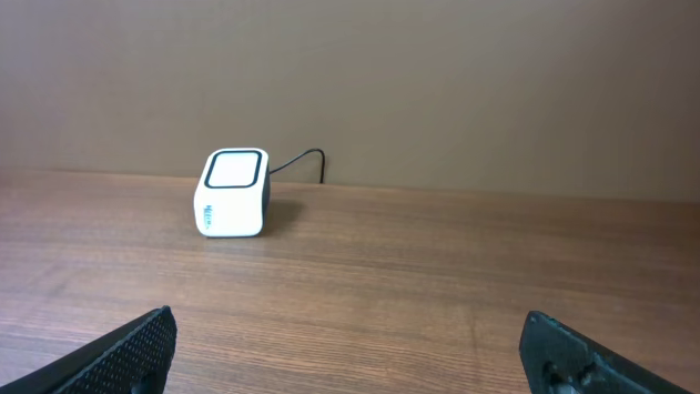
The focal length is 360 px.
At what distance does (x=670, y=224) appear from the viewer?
520 mm

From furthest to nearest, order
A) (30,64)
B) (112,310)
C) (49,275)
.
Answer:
1. (30,64)
2. (49,275)
3. (112,310)

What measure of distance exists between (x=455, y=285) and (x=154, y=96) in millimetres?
577

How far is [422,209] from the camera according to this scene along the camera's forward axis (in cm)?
56.2

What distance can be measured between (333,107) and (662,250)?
1.634ft

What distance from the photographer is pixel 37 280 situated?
15.92 inches

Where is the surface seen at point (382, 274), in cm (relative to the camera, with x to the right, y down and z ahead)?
(3.7, 8.9, 41.4)

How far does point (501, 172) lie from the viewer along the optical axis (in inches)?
23.64

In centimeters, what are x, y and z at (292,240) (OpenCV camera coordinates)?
(-7.7, 5.8, 48.1)

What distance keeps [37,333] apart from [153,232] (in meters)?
0.185

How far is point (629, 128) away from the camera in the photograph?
21.37 inches

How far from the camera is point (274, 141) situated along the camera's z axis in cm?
63.0

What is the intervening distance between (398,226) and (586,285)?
231 mm

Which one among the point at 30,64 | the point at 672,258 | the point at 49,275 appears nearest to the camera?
the point at 49,275

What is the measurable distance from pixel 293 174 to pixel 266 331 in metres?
0.358

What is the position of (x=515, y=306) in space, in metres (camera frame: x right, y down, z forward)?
(0.169, 0.112, 0.368)

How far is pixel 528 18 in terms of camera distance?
0.496 meters

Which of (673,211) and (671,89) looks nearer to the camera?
(671,89)

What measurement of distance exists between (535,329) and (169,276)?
413 millimetres

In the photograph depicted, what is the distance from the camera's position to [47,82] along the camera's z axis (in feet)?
2.086

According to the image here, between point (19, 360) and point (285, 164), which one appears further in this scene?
point (285, 164)

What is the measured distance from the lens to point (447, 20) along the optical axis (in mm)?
510

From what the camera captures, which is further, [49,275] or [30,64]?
[30,64]
